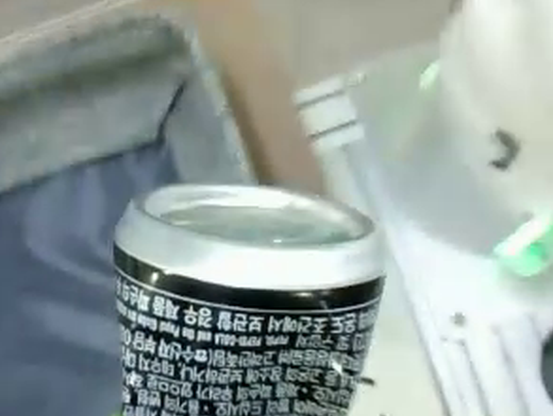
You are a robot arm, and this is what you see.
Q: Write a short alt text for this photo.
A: A close-up of an upside-down can with a fabric-lined bin on the left and a blurry white object with green lights on the right.
Q: between the spot at pixel 497,369 and the spot at pixel 333,398 which is further from camera
Reply in plain English.
A: The spot at pixel 497,369.
Q: Report the depth value at the spot at pixel 278,280. Reply in plain English.
A: Its depth is about 9.6 centimetres.
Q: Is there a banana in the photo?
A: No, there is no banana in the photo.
Q: Give me the range from the camera to the spot at pixel 236,246. Reply in plain English.
A: I'd say 9.8 centimetres.
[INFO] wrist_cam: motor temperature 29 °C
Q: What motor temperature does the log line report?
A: The log line reports a motor temperature of 29 °C.
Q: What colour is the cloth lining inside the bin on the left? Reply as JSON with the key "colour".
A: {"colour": "blue-grey"}
Q: As seen in the photo, which lies farther from the camera: the silver-and-black can @ 242,381 or the spot at pixel 533,345? Reply in plain English.
A: I think the spot at pixel 533,345.
